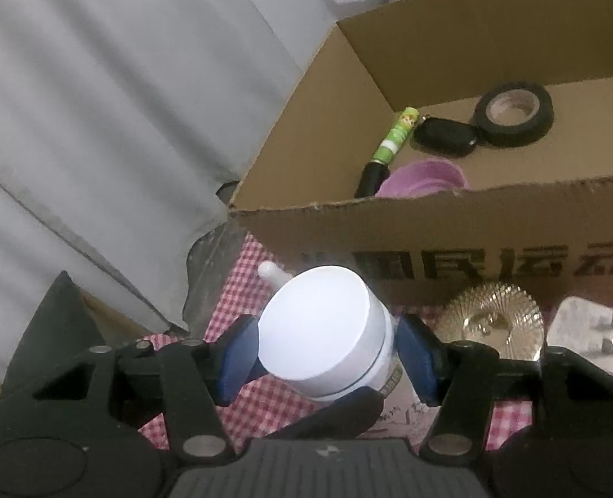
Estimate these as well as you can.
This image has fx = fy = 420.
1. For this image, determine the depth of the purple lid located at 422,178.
approximately 0.294 metres
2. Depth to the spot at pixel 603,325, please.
approximately 0.144 metres
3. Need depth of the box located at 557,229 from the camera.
approximately 0.148 metres
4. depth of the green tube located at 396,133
approximately 0.335 metres
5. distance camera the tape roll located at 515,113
approximately 0.282 metres
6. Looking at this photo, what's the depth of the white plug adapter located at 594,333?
approximately 0.146 metres
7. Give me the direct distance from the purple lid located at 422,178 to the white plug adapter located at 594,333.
approximately 0.177 metres
